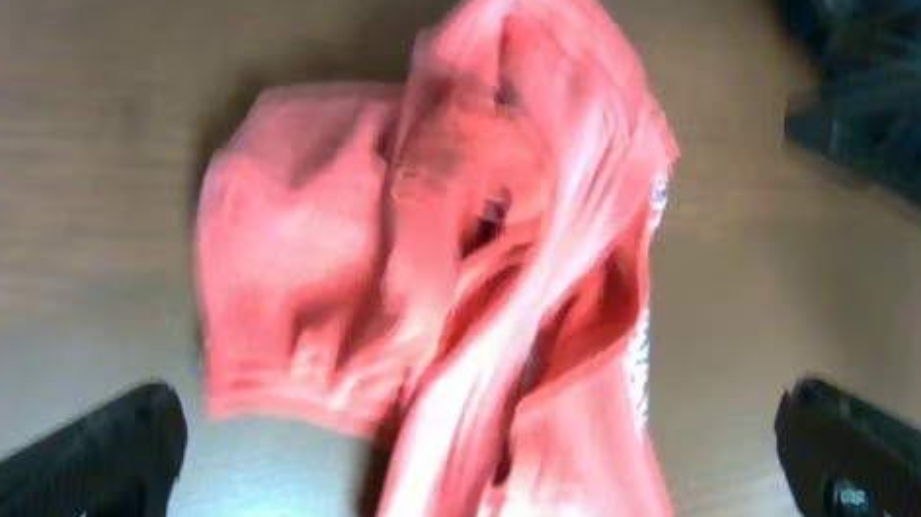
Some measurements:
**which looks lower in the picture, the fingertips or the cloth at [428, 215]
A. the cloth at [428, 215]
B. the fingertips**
B

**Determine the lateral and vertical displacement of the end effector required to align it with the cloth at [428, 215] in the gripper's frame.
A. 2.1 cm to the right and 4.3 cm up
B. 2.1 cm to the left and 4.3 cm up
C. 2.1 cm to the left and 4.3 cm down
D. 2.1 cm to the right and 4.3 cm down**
C

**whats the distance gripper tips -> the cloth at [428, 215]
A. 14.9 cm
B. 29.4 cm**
A

